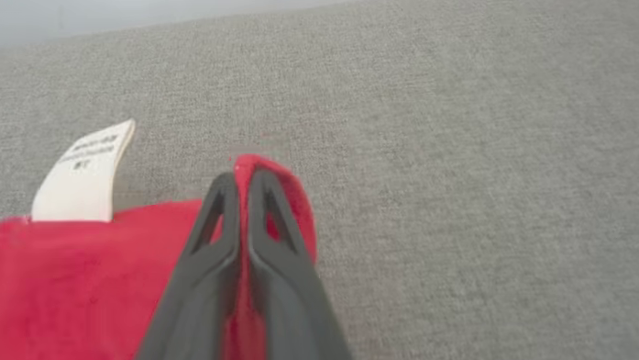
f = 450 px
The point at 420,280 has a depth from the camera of 150 millimetres.
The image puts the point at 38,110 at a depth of 223 millimetres.
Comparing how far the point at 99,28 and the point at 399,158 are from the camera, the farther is the point at 99,28.
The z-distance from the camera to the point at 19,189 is 183 millimetres.
